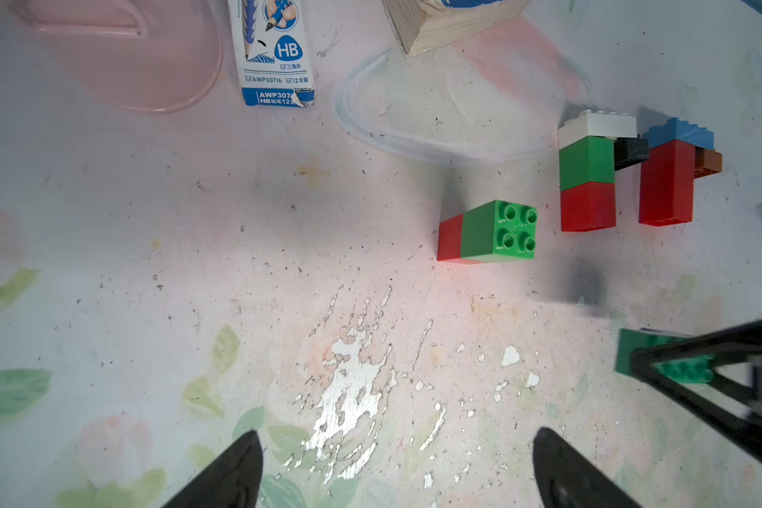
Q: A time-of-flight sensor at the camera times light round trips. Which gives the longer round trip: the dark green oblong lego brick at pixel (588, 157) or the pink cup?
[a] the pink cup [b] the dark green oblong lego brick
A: b
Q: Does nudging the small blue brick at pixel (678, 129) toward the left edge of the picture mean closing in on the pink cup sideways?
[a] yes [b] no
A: a
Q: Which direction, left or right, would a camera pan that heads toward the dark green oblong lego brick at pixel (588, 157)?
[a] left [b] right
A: b
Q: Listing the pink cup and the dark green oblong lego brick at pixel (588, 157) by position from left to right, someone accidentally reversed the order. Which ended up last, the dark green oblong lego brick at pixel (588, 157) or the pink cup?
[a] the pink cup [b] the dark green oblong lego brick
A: a
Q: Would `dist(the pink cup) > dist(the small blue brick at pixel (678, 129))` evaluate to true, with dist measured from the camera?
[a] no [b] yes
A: a
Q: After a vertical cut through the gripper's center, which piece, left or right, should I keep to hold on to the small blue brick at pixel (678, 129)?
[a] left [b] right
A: b
